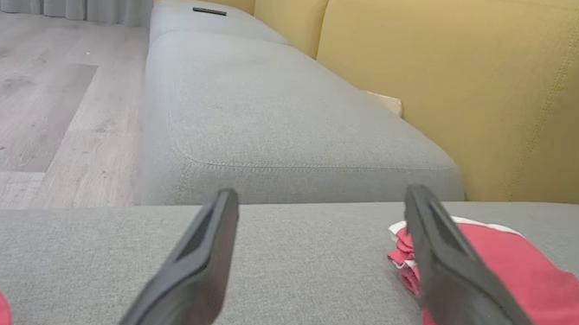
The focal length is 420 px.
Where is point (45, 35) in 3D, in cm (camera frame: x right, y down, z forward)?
(-148.9, -77.7, 265.6)

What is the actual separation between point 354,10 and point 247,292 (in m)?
1.282

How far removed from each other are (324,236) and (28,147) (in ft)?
3.941

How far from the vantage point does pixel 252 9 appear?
2.754 meters

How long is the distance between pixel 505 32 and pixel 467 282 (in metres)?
0.849

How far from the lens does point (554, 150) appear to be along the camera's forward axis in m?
0.728

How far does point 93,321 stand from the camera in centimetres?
27.4

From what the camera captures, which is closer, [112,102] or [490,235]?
[490,235]

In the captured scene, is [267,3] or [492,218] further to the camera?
[267,3]

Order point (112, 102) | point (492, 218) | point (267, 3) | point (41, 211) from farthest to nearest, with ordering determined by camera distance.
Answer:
point (267, 3), point (112, 102), point (492, 218), point (41, 211)

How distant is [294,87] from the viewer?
3.160ft

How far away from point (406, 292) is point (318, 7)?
60.89 inches

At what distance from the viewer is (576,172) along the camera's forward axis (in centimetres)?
76.3

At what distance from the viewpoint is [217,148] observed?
65.8 centimetres

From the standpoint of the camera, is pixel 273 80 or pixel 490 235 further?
pixel 273 80

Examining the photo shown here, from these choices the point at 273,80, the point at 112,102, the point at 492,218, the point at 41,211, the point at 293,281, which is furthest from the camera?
the point at 112,102

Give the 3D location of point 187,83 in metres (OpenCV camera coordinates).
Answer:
(-0.219, -0.171, 0.928)

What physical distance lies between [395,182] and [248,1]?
2335 mm

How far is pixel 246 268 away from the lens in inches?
13.54

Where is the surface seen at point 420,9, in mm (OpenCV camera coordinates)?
(332, -389, 1053)

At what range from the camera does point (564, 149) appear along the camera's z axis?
0.730 m

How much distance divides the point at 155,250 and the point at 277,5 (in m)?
2.061

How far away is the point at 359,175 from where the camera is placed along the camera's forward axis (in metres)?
0.704
